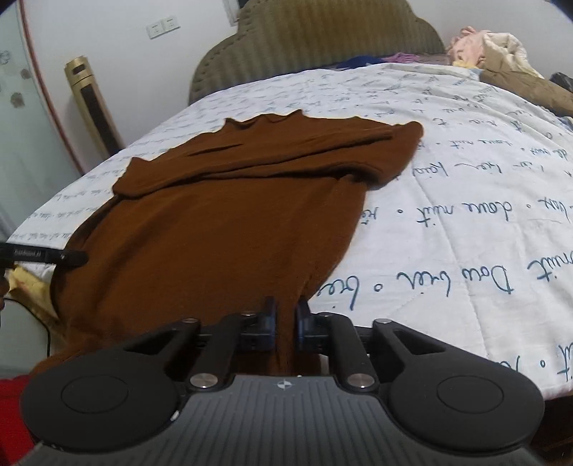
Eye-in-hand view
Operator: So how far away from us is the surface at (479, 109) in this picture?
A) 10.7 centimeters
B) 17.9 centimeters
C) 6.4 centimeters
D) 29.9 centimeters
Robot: D) 29.9 centimeters
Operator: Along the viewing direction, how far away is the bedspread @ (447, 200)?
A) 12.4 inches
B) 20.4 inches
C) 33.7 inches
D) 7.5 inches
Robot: D) 7.5 inches
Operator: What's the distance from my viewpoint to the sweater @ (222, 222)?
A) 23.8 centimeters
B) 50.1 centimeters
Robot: A) 23.8 centimeters
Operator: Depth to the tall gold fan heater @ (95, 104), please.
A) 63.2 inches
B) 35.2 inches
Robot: B) 35.2 inches
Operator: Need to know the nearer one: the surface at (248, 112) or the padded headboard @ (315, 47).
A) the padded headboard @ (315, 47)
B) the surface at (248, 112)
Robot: B) the surface at (248, 112)
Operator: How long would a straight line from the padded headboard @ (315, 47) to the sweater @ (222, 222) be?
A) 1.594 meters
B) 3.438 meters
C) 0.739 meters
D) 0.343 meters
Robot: A) 1.594 meters
